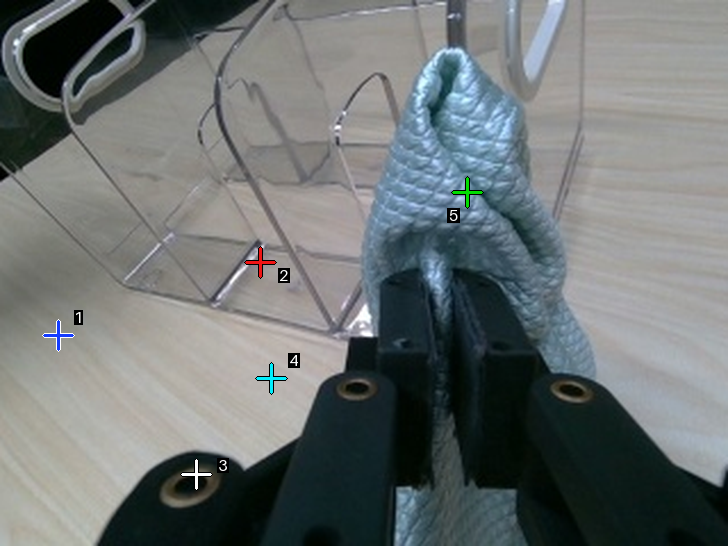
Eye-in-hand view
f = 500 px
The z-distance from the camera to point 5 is 3.6 inches.
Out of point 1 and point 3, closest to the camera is point 3.
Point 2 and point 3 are 9.1 inches apart.
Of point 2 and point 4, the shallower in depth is point 4.
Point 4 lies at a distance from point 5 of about 6.3 inches.
